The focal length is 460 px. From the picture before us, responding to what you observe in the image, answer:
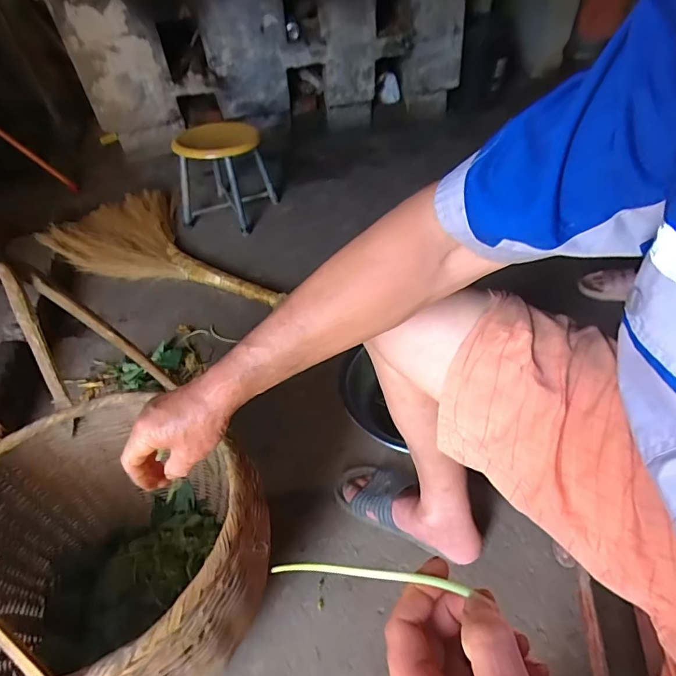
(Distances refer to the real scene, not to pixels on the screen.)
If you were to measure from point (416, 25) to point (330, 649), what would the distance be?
91.15 inches

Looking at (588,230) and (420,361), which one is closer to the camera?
(588,230)

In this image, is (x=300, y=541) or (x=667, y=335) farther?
(x=300, y=541)

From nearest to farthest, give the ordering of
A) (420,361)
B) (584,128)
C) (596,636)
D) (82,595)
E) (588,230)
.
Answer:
1. (584,128)
2. (588,230)
3. (420,361)
4. (596,636)
5. (82,595)

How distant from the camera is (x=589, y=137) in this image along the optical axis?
25.9 centimetres

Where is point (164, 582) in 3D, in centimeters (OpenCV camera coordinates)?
(-24.8, 34.9, 65.5)

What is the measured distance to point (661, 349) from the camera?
0.818 ft

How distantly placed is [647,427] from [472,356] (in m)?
0.19

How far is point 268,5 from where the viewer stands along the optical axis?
1927mm

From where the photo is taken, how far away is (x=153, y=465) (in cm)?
45.6

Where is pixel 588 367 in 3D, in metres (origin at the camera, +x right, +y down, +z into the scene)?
(0.241, 0.028, 0.442)

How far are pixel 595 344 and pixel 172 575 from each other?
631mm

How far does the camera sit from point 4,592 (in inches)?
25.82

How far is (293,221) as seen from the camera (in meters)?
1.69

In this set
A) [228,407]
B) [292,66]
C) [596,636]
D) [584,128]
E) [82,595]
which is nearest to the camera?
[584,128]

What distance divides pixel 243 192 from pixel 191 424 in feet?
4.70

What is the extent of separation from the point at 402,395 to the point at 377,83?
6.684 feet

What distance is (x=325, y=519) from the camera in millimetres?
803

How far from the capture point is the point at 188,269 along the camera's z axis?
4.543 ft

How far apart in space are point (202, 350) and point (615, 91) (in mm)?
1026

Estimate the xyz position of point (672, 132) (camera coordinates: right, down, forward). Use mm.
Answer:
(175, -108, 241)

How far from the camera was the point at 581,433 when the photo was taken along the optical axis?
0.43 metres

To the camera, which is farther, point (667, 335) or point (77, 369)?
point (77, 369)
